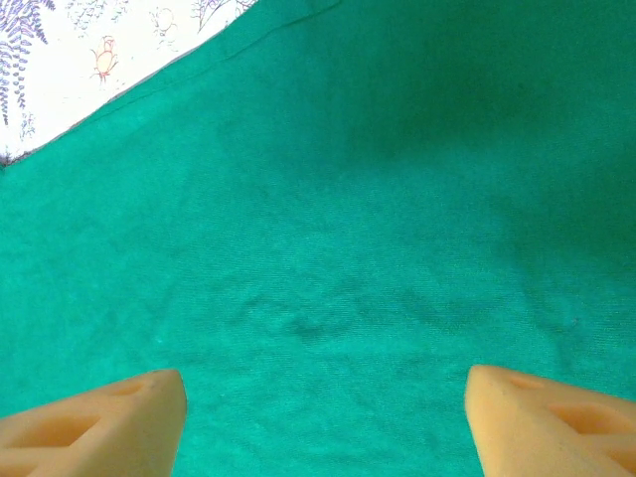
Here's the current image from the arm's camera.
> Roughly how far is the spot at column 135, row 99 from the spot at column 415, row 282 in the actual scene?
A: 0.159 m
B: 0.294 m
A
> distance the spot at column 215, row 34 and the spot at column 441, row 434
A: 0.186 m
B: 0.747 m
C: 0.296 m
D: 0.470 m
A
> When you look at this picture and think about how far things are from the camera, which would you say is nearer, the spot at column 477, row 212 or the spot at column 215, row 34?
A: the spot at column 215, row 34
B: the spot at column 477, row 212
B
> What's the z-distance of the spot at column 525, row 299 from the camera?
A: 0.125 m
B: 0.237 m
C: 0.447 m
A
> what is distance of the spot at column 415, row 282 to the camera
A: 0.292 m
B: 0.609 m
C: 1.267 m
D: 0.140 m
D
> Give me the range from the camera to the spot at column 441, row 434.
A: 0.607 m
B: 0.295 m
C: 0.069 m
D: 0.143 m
D
